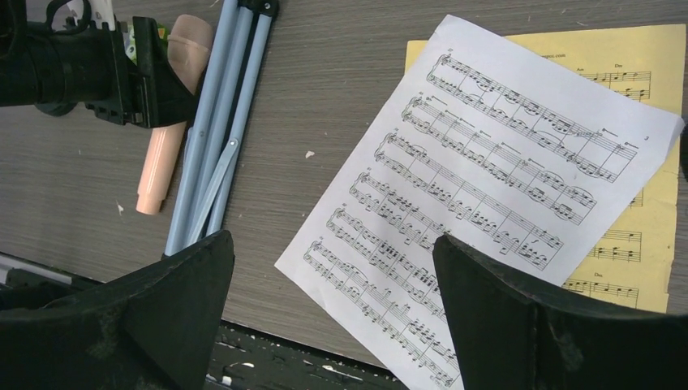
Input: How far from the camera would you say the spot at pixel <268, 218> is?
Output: Roughly 0.376 metres.
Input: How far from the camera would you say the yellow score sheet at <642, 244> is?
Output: Roughly 0.258 metres.
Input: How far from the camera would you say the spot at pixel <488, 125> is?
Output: Roughly 0.305 metres.
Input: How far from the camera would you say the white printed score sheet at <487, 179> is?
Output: Roughly 0.301 metres.
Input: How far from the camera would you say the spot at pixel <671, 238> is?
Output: Roughly 0.253 metres.
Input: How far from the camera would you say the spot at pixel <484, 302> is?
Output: Roughly 0.098 metres.
